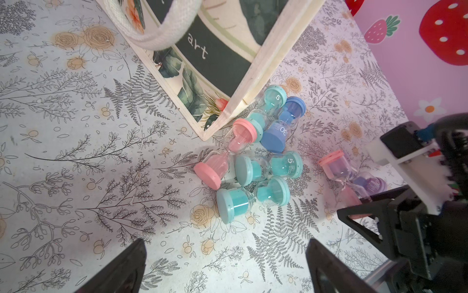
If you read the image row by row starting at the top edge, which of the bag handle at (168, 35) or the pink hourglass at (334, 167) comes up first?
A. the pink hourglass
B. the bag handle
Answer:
B.
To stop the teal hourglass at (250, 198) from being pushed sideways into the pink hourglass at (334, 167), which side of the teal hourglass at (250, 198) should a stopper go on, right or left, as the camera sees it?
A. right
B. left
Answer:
A.
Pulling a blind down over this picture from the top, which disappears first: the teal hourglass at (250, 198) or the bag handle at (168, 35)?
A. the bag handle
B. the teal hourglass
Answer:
A.
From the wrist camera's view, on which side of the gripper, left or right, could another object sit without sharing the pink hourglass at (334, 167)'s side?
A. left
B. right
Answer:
A.
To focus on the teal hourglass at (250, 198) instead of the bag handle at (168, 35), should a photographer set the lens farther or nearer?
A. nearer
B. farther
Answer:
B.
